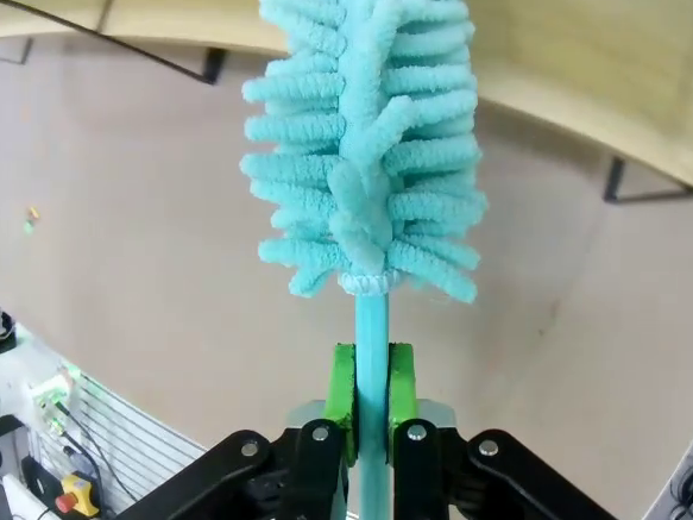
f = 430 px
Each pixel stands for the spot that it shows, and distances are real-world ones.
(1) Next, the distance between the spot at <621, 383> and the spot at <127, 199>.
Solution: 55.3 centimetres.
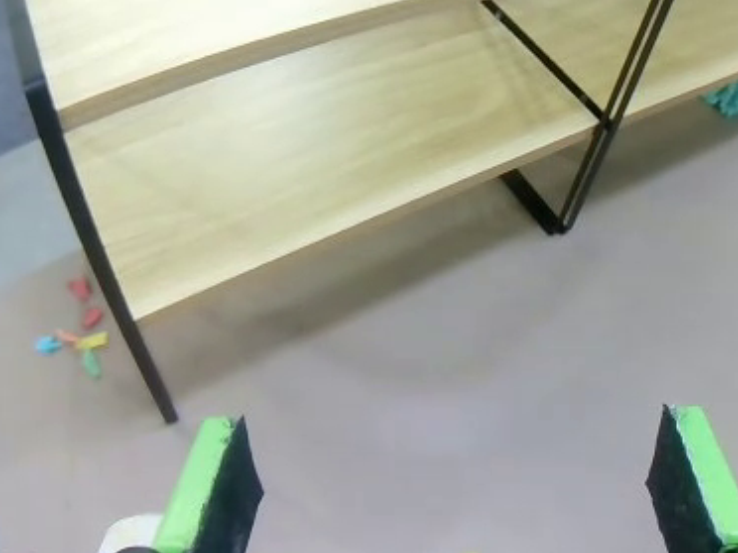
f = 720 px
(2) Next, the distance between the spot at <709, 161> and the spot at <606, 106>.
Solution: 27.6 centimetres.
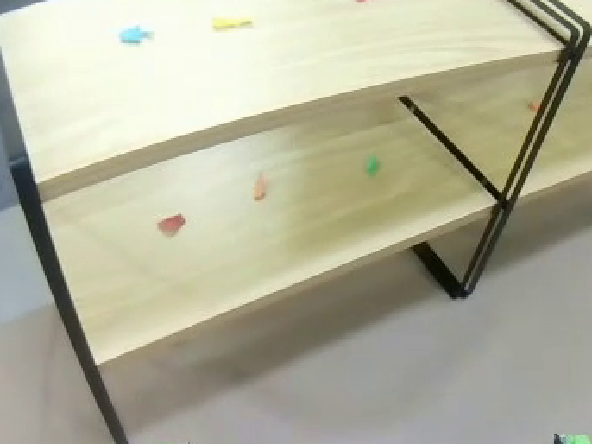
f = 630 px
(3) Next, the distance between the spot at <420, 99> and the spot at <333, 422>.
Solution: 36.4 centimetres.
